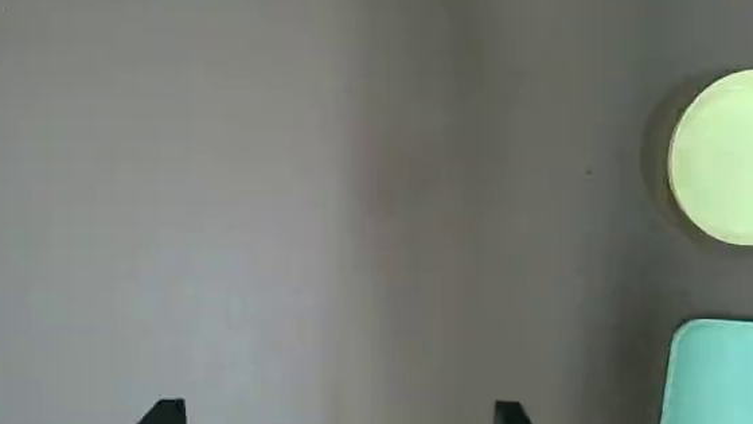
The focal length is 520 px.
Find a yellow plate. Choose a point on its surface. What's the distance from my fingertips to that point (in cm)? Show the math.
Where the fingertips would meet: at (343, 409), depth ≈ 15.6 cm
Yellow plate: at (741, 156), depth ≈ 56.7 cm
Ahead = object depth - fingertip depth = 56.7 - 15.6 = 41.1 cm
Right of the fingertips ≈ 41.5 cm
Down from the fingertips ≈ -14.2 cm
Total distance = √(ahead² + right² + down²) = √(41.1² + 41.5² + (-14.2)²) = 60.1 cm
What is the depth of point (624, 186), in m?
0.565
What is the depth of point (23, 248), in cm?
52.6
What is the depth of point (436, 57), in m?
0.539
